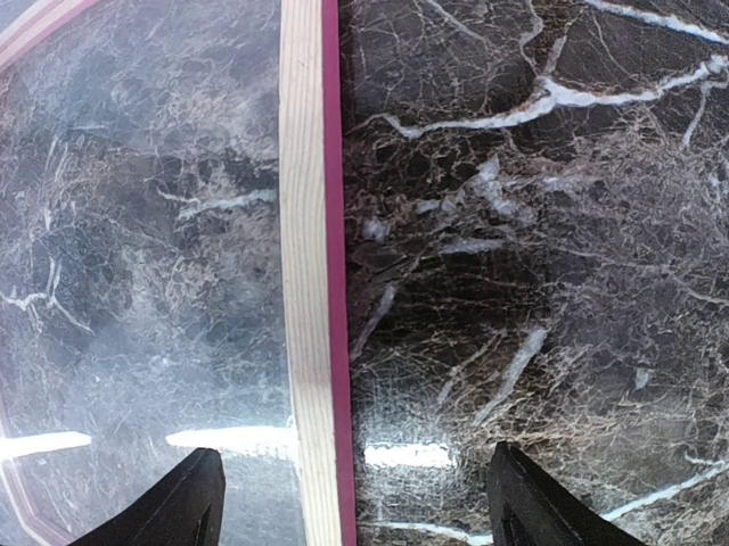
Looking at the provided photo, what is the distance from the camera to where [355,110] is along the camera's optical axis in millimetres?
130

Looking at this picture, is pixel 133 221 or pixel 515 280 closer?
pixel 515 280

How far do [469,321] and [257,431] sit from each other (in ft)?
0.320

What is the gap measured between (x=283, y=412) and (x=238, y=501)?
0.061 metres

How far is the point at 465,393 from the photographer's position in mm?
128

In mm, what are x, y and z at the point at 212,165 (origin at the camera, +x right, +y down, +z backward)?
(-57, -44, -147)

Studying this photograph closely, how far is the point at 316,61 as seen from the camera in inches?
5.13

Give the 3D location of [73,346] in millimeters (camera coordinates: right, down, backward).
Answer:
(-163, 42, -184)

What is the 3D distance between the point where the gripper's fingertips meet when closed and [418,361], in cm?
4.9

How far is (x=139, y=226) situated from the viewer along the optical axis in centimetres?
16.1

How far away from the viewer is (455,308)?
0.417 ft

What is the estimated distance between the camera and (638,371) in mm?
110

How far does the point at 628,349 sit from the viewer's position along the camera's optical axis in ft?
0.365

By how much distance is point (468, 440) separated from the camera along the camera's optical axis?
0.424ft

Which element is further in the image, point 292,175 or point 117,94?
point 117,94

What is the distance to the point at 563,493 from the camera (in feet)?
0.213

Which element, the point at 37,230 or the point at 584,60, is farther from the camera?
the point at 37,230

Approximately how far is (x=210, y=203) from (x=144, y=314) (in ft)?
0.210

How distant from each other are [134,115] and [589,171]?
0.638ft

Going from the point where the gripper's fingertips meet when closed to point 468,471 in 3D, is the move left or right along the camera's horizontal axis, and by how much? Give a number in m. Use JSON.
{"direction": "right", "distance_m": 0.043}

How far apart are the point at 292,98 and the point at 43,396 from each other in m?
0.252

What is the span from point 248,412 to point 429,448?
7.5 centimetres

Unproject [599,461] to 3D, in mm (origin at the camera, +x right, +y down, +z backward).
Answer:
(93, 71, -116)

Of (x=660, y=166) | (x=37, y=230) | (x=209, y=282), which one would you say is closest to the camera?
(x=660, y=166)

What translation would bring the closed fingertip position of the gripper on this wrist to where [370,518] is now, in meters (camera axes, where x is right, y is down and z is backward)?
(0.007, 0.051, -0.049)

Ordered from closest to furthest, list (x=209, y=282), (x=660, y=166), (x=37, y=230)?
(x=660, y=166), (x=209, y=282), (x=37, y=230)

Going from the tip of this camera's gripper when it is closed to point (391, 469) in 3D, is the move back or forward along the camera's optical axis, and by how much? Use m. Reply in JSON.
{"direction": "forward", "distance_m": 0.044}
